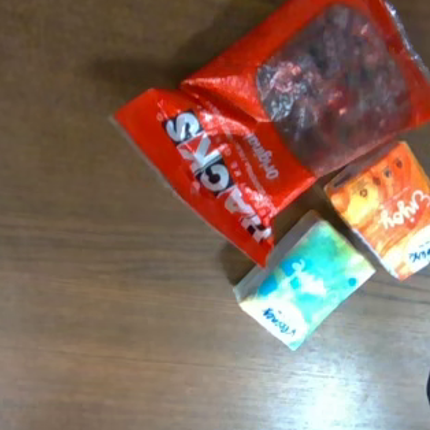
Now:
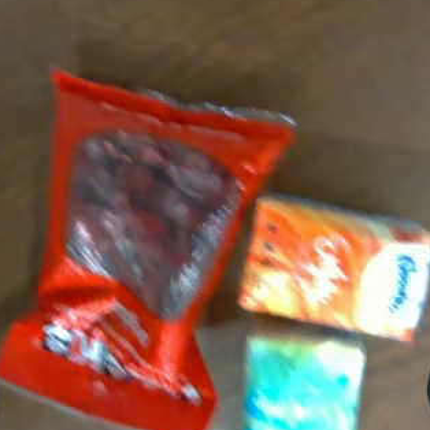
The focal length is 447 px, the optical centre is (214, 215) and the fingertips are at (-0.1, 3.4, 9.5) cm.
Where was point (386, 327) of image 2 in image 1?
[400, 264]
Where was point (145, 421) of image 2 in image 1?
[226, 230]
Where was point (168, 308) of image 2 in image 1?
[321, 167]
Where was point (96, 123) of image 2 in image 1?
[358, 3]
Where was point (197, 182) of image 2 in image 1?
[384, 99]
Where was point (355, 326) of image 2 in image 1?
[381, 254]
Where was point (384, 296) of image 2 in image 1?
[420, 246]
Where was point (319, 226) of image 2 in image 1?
[423, 183]
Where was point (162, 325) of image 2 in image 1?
[308, 175]
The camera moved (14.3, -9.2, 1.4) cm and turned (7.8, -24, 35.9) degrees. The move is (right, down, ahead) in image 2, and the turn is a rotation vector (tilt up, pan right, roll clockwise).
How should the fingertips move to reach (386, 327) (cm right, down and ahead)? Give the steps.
In image 1: (400, 264)
Lens distortion: small
With the camera's turn undone = (400, 264) rotated by (-7.8, 24, -35.9) degrees = (687, 118)
Parallax in x = 687 - 386 = 301 px
Pixels from centre = 687 - 214 = 473 px
Depth = (focal length * move right - pixels from centre * move ahead) / parallax = (447 * 14.3 - 473 * 1.4) / 301 = (6392.1 - 662.2) / 301 = 5729.9 / 301 = 19.0 cm
Right of the camera = (x - centre x) * depth / focal length = (386 - 214) * 19.0 / 447 = 7.3 cm
Down from the camera = (y - centre y) * depth / focal length = (327 - 215) * 19.0 / 447 = 4.8 cm
From the fingertips = (right, down, depth) - fingertips = (7.3, 4.8, 19.0) - (-0.1, 3.4, 9.5) = (7.4, 1.4, 9.5) cm
Between the fingers? no
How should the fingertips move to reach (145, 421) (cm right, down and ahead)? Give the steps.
In image 1: (226, 230)
Lens distortion: small
With the camera's turn undone = (226, 230) rotated by (-7.8, 24, -35.9) degrees = (444, 220)
Parallax in x = 444 - 145 = 299 px
Pixels from centre = 444 - 214 = 230 px
Depth = (focal length * move right - pixels from centre * move ahead) / parallax = (447 * 14.3 - 230 * 1.4) / 299 = (6392.1 - 322) / 299 = 6070.1 / 299 = 20.3 cm
Right of the camera = (x - centre x) * depth / focal length = (145 - 214) * 20.3 / 447 = -3.1 cm
Down from the camera = (y - centre y) * depth / focal length = (421 - 215) * 20.3 / 447 = 9.4 cm
From the fingertips = (right, down, depth) - fingertips = (-3.1, 9.4, 20.3) - (-0.1, 3.4, 9.5) = (-3.0, 6.0, 10.8) cm
Between the fingers? no
